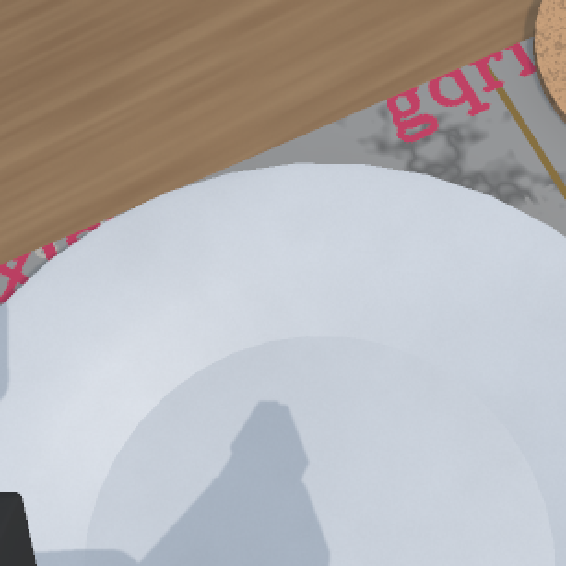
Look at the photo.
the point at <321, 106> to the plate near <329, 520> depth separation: 2 inches.
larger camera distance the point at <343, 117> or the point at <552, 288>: The point at <343, 117>.
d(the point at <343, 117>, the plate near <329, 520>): 5 inches.
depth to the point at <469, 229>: 10 inches.
